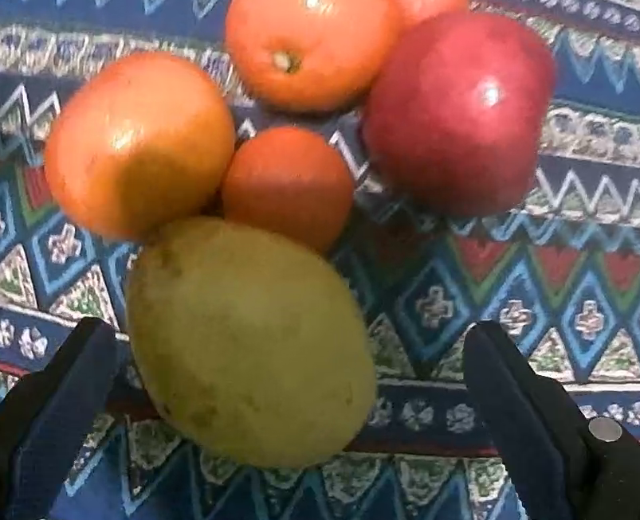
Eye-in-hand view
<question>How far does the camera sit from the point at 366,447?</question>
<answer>0.161 m</answer>
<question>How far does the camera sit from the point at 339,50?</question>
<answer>0.150 m</answer>
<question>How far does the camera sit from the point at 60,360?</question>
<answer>0.092 m</answer>
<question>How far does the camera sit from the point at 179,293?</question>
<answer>0.116 m</answer>
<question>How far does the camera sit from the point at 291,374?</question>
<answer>0.116 m</answer>
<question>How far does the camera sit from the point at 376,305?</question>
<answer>0.179 m</answer>
